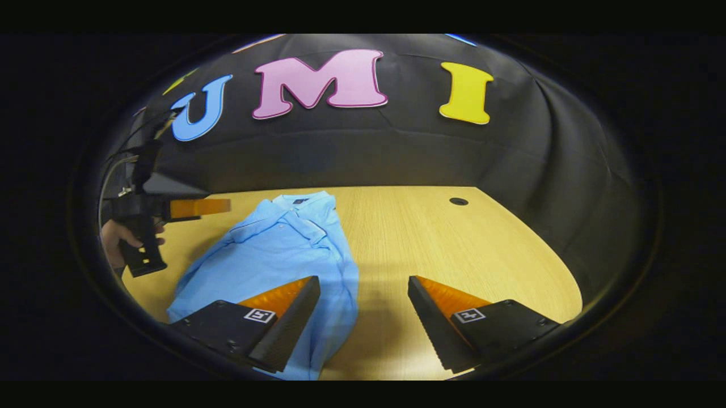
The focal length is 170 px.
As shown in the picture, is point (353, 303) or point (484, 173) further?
point (484, 173)

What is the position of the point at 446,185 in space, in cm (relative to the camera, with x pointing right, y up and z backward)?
(31.0, 13.9, -57.9)

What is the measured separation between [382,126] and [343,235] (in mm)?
354

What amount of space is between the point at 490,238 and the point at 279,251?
0.444m

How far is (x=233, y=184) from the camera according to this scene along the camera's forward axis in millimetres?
556

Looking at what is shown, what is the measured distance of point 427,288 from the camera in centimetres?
11.7

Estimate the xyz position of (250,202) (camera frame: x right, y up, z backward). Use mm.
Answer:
(-401, 60, -506)

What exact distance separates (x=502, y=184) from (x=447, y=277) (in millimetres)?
580

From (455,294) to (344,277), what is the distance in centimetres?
17.3

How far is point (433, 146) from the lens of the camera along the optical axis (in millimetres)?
458

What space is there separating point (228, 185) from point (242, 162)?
18.2 cm

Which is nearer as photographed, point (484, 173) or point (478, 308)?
point (478, 308)

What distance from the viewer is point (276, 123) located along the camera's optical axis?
1.247ft

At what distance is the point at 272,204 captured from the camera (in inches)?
18.29

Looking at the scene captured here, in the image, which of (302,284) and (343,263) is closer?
(302,284)

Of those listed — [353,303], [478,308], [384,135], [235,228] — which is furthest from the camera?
[384,135]

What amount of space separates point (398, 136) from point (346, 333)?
1.730 feet

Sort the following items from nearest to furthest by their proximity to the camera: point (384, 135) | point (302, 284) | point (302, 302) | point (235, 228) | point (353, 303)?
point (302, 302) → point (302, 284) → point (353, 303) → point (235, 228) → point (384, 135)

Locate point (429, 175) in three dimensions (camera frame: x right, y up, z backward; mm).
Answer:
(230, 167, -551)

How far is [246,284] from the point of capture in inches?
8.34

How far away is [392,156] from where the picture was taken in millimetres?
500

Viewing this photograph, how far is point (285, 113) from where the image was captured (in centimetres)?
35.8

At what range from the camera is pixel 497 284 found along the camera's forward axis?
0.186 meters
